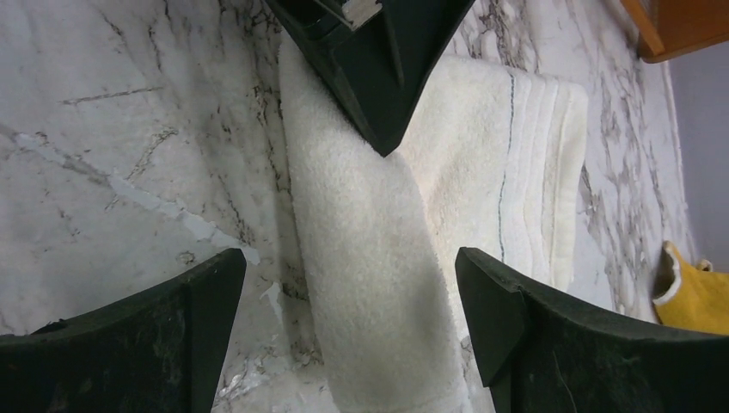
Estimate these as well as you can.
Relative to the camera, the spot at (52, 247) sits at a depth of 121mm.
Looking through the camera, the spot at (262, 228) is about 161mm away.
A straight line from the spot at (99, 266) to the spot at (80, 198) would be 24mm long.
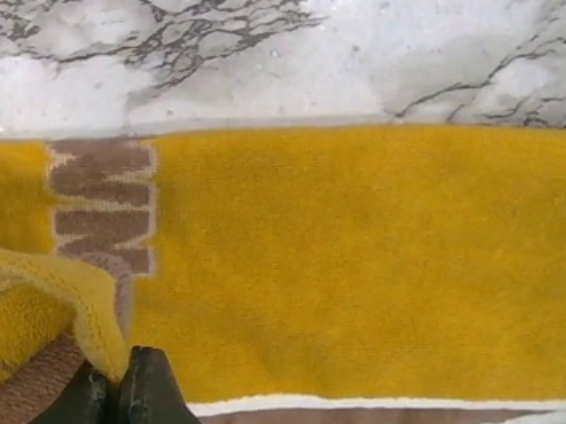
Relative to the camera, the spot at (391, 410) sits at a depth of 296mm.
Looking through the camera, the spot at (123, 55) is about 242mm away.
A straight line from the spot at (182, 98) to the spot at (364, 164) would be 70mm long.
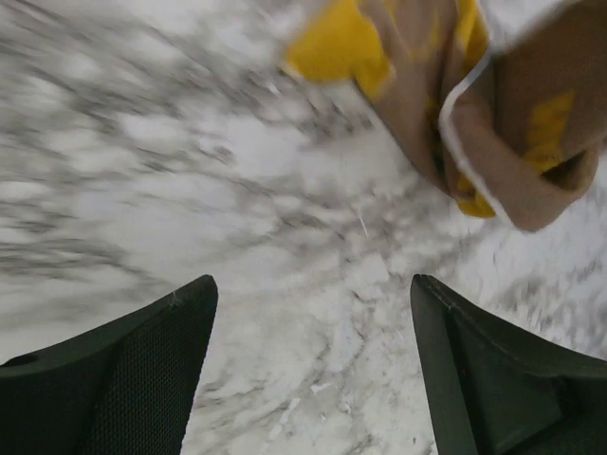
Relative to the camera, the spot at (554, 186) sits at a depth of 264mm.
Looking through the camera, the spot at (180, 94) is about 256mm away.
A straight line from the spot at (439, 380) to the spot at (116, 402) would be 80mm long.
